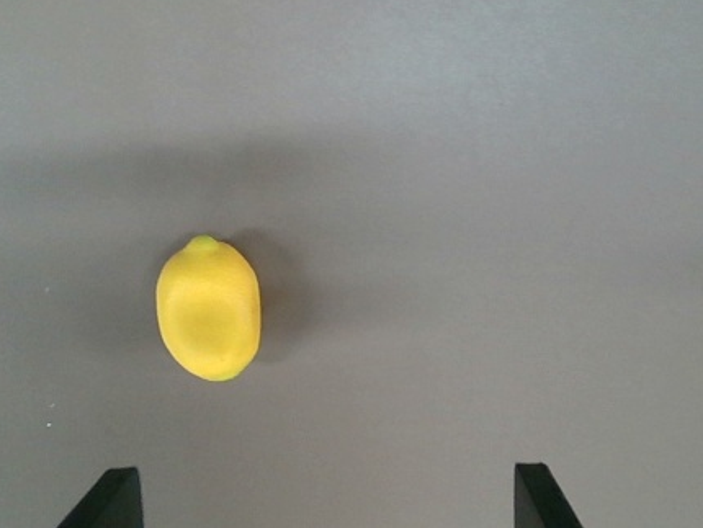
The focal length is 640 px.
**Question:** Does the lemon @ column 208, row 293 lie left or right of the jaws?
**Answer:** left

**Question:** if the hand moves 40 cm straight ahead, does it still fall short of the lemon @ column 208, row 293
Write 1 for yes and 0 for no.
**Answer:** 0

